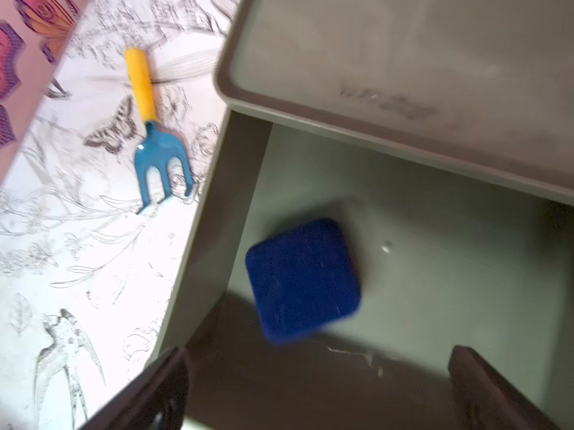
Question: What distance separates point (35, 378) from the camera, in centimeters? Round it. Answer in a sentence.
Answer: In this image, the depth of point (35, 378) is roughly 42 cm.

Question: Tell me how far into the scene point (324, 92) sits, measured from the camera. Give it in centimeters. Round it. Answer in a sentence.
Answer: From the viewpoint of this photo, point (324, 92) is 13 cm away.

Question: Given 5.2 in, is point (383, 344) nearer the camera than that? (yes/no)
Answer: No.

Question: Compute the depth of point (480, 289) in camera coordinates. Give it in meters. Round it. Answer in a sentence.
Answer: The distance from the camera to point (480, 289) is 0.16 m.

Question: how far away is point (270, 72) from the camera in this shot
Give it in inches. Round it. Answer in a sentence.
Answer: Point (270, 72) sits 6 in from the camera.

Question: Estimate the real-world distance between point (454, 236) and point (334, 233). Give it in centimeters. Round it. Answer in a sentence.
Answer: Going straight from point (454, 236) to point (334, 233) covers 7 cm.

